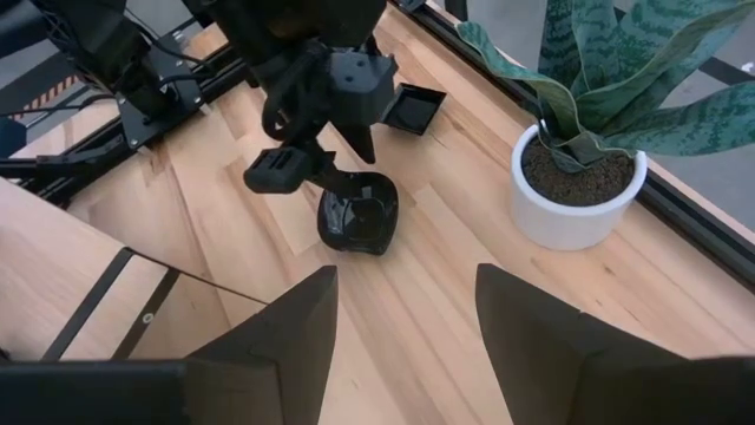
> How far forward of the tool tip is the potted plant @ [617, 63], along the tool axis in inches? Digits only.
5.9
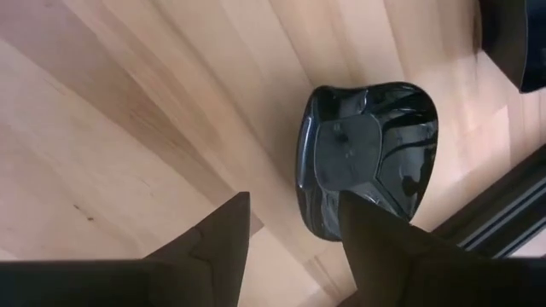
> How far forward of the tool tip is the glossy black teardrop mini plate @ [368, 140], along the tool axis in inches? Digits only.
1.4
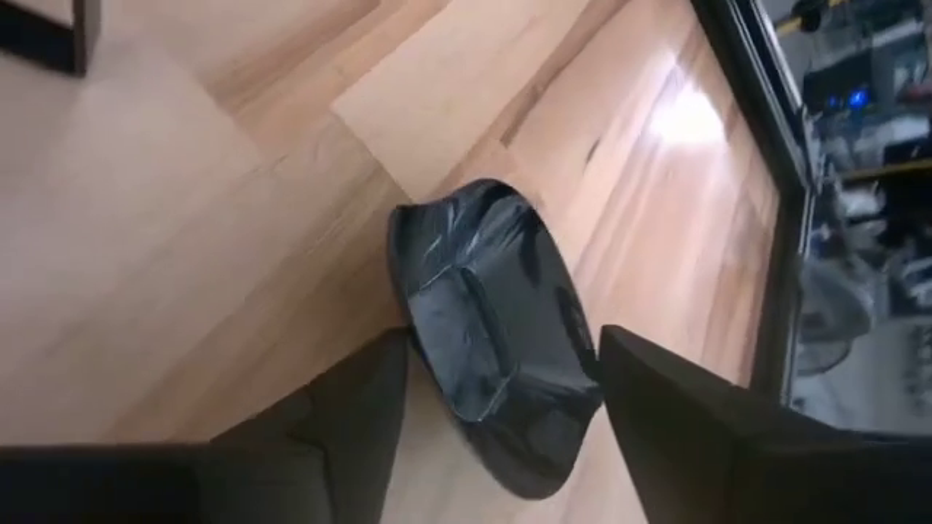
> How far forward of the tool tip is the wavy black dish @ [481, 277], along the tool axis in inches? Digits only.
0.7
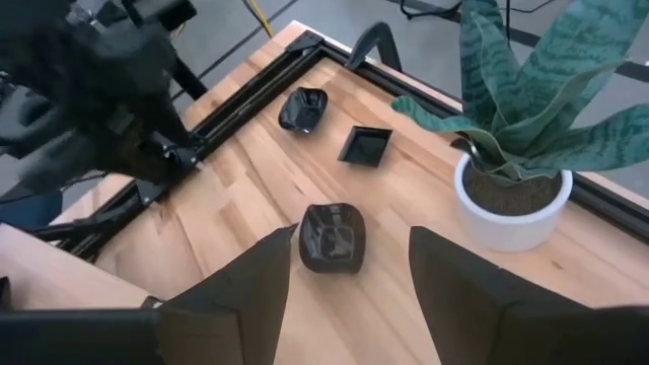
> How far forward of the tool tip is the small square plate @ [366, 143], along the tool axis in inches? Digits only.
14.4
